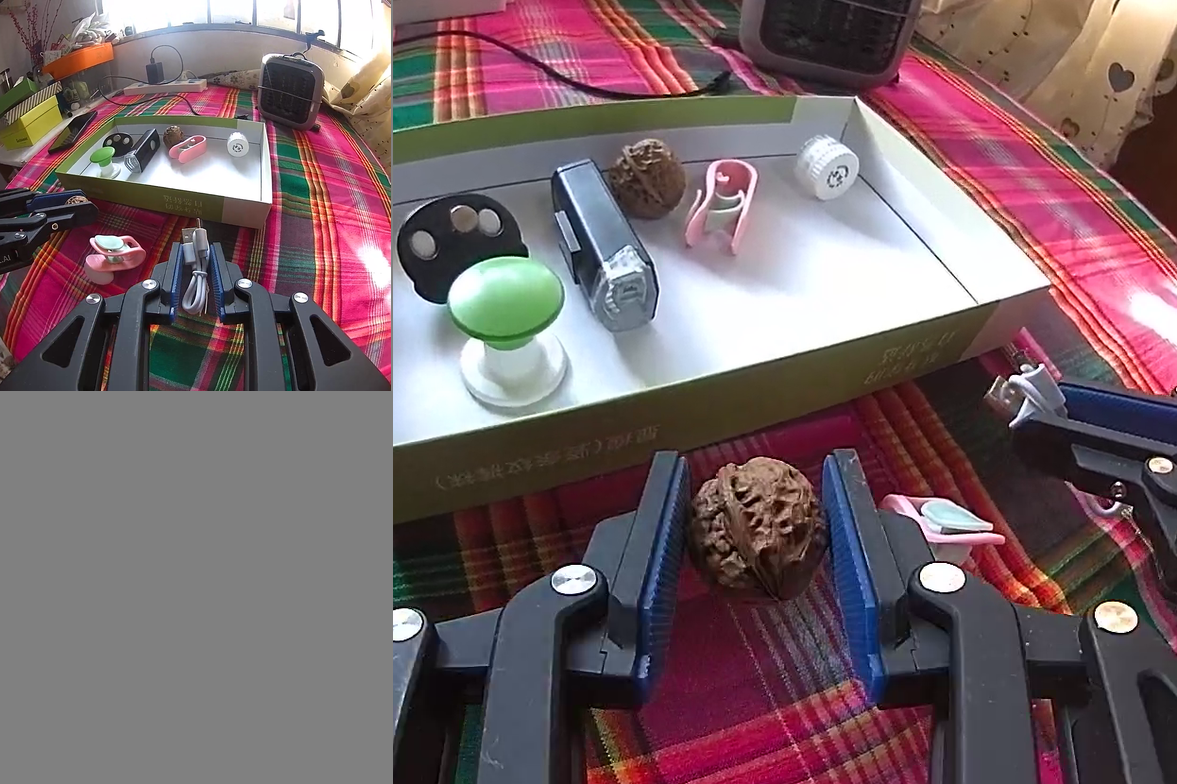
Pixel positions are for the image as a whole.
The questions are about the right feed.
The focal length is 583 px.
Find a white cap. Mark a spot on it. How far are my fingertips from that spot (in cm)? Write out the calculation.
Where the fingertips would meet: at (751, 470), depth: about 13.1 cm
White cap: at (828, 166), depth: about 25.4 cm
Forward = object depth - fingertip depth = 25.4 - 13.1 = 12.3 cm
Right of the fingertips: about 3.4 cm
Down from the fingertips: about -10.3 cm
Total distance = sqrt(forward^2 + right^2 + down^2) = sqrt(12.3^2 + 3.4^2 + (-10.3)^2) = 16.4 cm
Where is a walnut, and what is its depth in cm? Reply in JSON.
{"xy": [757, 540], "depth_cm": 10.0}
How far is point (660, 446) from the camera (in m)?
0.154
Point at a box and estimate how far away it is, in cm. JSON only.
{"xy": [660, 424], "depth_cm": 14.6}
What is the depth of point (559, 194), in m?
0.199
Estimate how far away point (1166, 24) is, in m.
0.660
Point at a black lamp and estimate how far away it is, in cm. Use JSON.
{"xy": [604, 247], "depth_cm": 17.7}
